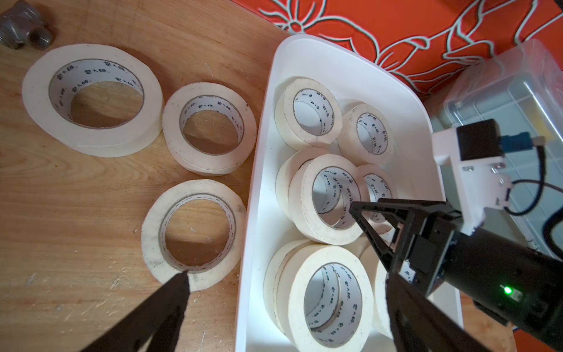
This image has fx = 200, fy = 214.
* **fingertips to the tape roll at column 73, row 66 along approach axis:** 0.178 meters
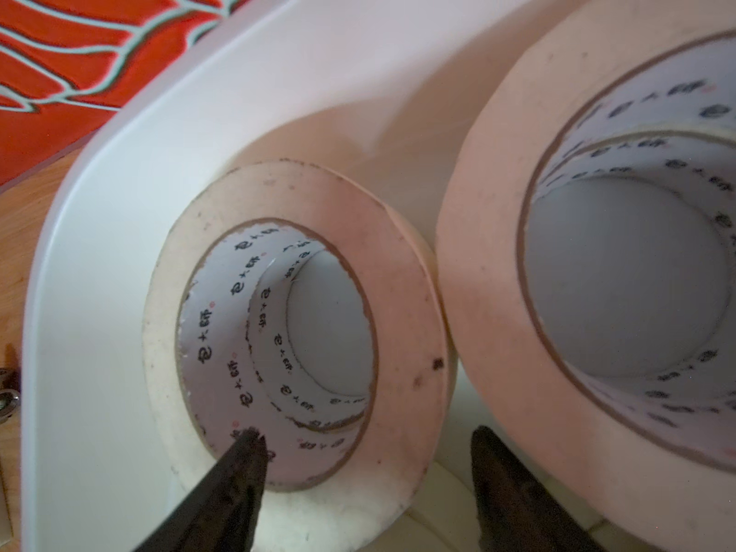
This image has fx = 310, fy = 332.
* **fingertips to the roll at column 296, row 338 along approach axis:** 0.081 meters
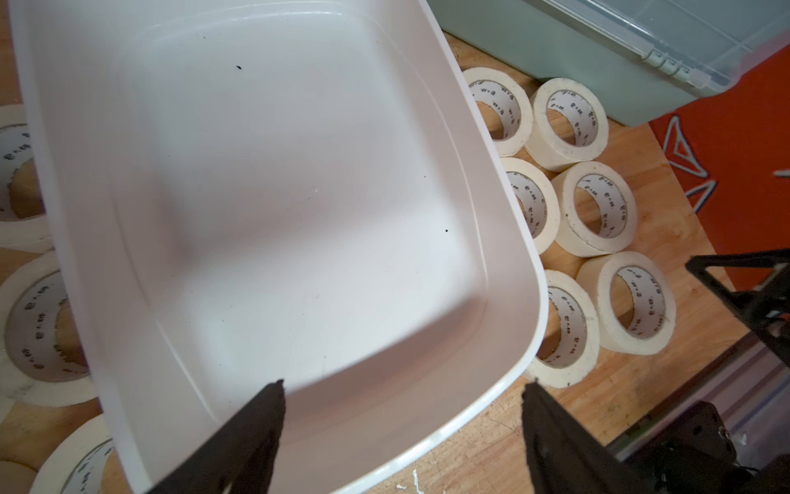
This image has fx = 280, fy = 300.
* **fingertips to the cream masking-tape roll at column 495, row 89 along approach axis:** 0.341 meters
